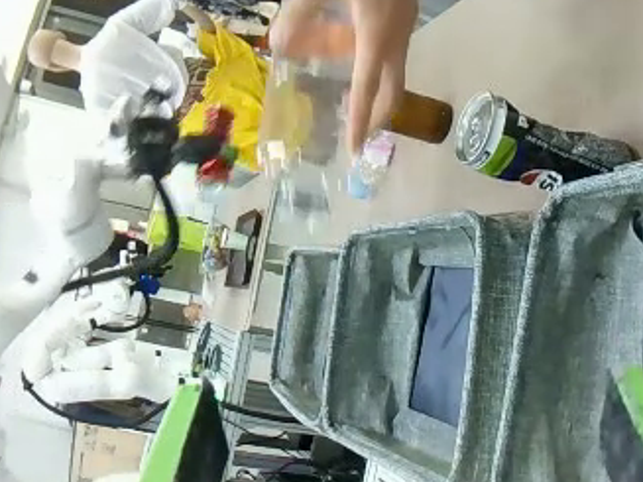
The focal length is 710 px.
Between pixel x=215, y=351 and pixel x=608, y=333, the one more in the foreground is pixel x=608, y=333.
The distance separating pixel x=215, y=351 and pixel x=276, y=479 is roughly 54 centimetres.
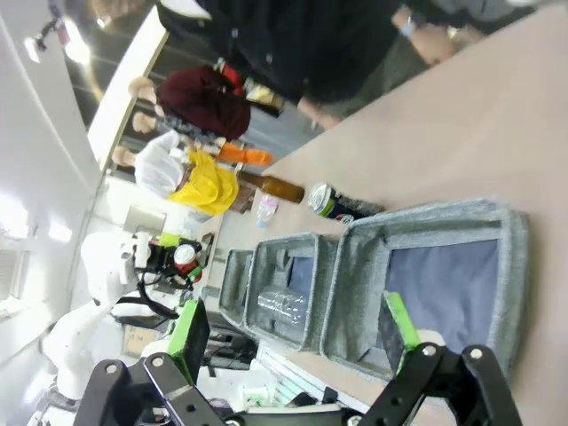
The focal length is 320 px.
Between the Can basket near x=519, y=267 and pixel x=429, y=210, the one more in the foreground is the Can basket near x=519, y=267.
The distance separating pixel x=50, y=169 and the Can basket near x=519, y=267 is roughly 392 centimetres.
